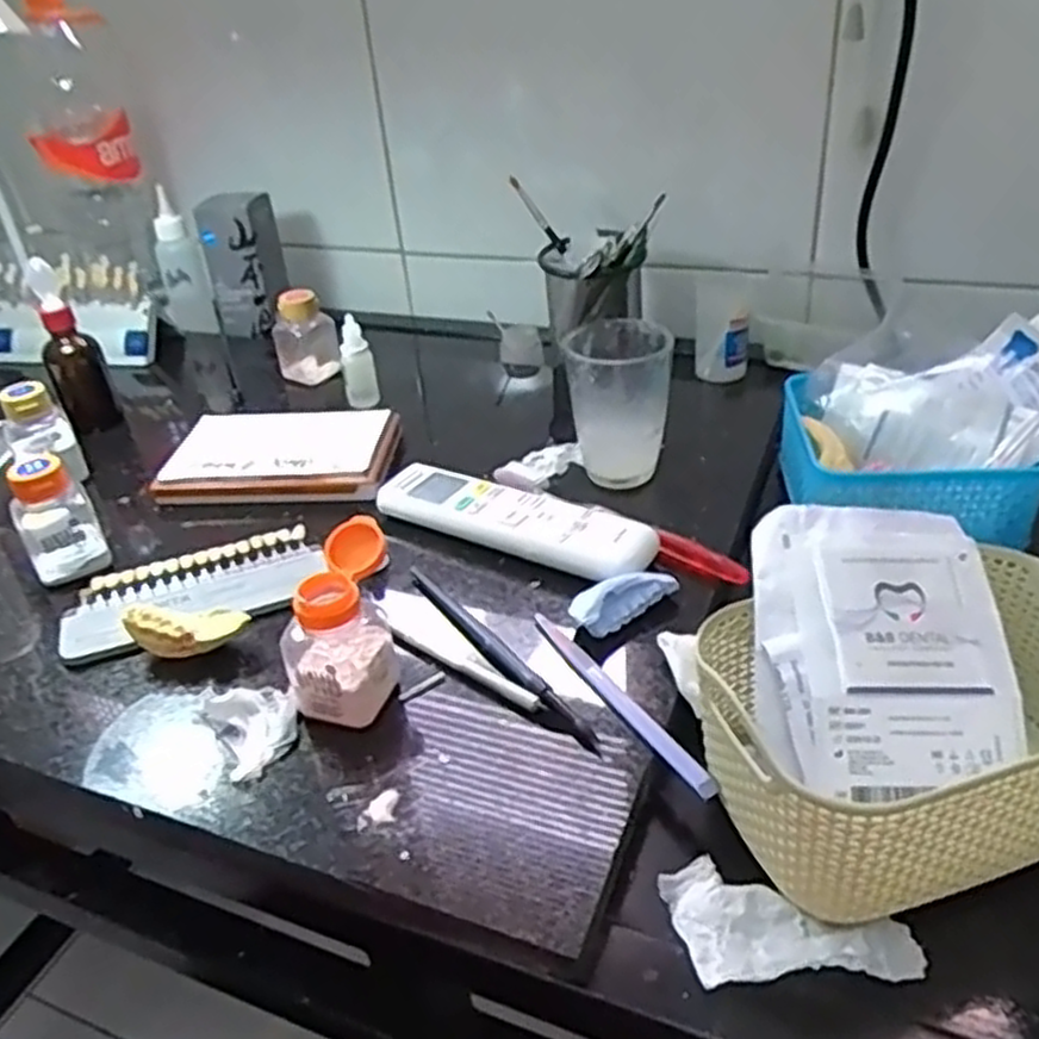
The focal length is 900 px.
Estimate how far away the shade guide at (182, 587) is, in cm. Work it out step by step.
Edge pixels: (59, 629), (323, 554)
Physical span ≈ 16.0 cm
Apparent span = √((323 - 59)² + (629 - 554)²) = 274 px
Distance from the camera = focal length · physical span / apparent span = 900 · 16.0 / 274 = 52.6 cm
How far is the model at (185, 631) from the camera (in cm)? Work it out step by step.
Edge pixels: (121, 617), (247, 625)
Physical span ≈ 6.7 cm
Apparent span = √((247 - 121)² + (625 - 617)²) = 126 px
Distance from the camera = focal length · physical span / apparent span = 900 · 6.7 / 126 = 47.9 cm
